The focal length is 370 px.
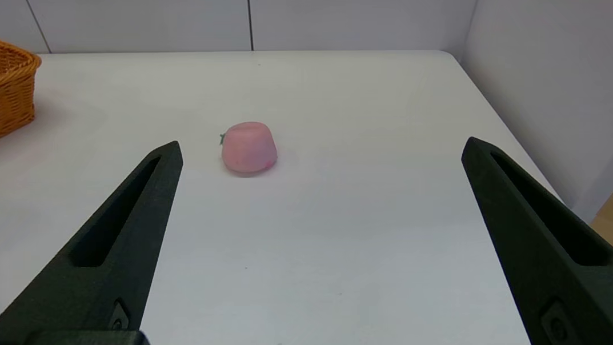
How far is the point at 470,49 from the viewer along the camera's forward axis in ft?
2.312

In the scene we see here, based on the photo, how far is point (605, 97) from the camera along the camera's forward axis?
428mm

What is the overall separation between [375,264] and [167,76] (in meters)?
0.476

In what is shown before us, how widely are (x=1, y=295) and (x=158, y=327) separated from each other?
164mm

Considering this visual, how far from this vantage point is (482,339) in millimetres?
308

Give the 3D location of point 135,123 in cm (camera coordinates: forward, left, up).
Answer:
(50.7, 24.7, 7.2)

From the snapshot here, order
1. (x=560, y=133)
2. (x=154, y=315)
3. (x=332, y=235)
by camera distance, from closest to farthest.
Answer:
(x=154, y=315)
(x=332, y=235)
(x=560, y=133)

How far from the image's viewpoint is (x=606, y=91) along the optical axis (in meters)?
0.428

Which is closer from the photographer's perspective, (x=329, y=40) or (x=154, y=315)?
(x=154, y=315)

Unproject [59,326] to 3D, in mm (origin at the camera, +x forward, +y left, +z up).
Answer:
(60, 45, -29)

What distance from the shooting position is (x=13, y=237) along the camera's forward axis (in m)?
0.344

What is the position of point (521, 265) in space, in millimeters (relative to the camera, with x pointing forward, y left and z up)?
(100, -56, -24)

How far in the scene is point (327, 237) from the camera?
0.375 m

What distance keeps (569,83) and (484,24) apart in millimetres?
230

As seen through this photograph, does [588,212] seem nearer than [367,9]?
Yes

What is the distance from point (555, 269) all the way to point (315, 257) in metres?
0.280

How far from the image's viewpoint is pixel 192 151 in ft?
1.532

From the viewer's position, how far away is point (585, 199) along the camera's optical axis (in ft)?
1.506

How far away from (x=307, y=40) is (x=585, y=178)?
1.561 ft

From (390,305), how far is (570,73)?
14.56 inches

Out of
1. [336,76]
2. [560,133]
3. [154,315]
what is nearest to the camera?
[154,315]

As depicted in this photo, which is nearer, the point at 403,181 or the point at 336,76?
the point at 403,181

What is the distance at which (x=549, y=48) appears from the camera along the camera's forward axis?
1.653 ft
